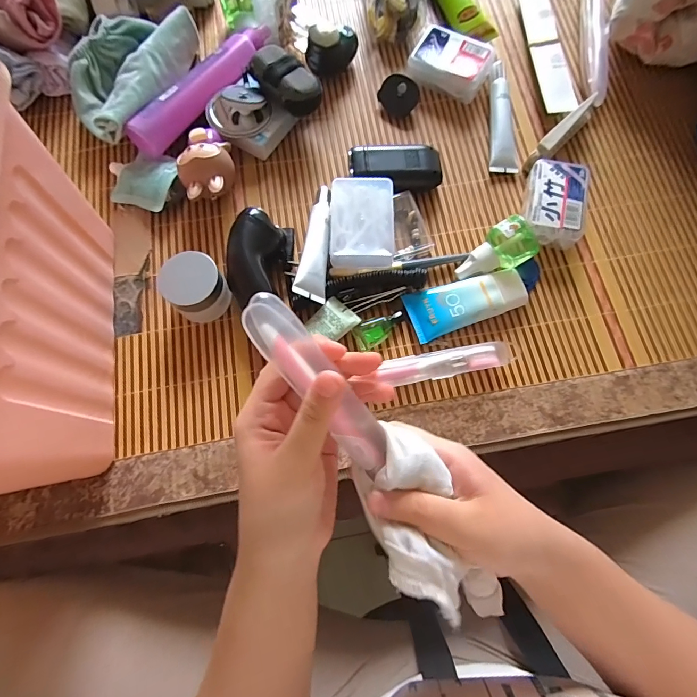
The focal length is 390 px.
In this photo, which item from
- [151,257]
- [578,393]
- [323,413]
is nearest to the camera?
[323,413]

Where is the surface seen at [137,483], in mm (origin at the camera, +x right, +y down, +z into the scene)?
(-181, 116, 335)

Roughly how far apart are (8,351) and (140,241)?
0.669 feet

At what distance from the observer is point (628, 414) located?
35.4cm

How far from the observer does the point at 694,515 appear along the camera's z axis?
15.91 inches

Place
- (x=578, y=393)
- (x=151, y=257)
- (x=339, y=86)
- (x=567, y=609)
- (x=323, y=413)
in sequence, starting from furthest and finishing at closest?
1. (x=339, y=86)
2. (x=151, y=257)
3. (x=578, y=393)
4. (x=567, y=609)
5. (x=323, y=413)

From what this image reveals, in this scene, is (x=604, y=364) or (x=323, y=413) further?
(x=604, y=364)

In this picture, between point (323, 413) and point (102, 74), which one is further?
point (102, 74)

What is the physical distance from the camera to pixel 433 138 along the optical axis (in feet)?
1.452

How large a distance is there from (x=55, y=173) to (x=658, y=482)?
0.645 m

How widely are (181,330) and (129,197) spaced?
0.512 feet

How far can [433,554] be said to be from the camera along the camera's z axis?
8.52 inches

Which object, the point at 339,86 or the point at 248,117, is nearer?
the point at 248,117

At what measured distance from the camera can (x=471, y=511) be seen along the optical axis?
22.4 cm

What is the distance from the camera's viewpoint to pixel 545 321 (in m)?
0.385

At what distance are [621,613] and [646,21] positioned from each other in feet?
1.805

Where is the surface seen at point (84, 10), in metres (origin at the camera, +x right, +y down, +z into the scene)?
(-0.299, -0.383, 0.443)

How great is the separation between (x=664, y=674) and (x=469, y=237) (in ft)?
1.223

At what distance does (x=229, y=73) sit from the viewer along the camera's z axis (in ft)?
1.395

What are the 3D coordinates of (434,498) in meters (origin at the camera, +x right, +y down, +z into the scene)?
(0.049, 0.086, 0.225)

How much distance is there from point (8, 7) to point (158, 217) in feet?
0.802

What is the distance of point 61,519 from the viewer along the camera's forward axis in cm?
32.8

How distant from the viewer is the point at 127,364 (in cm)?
36.9
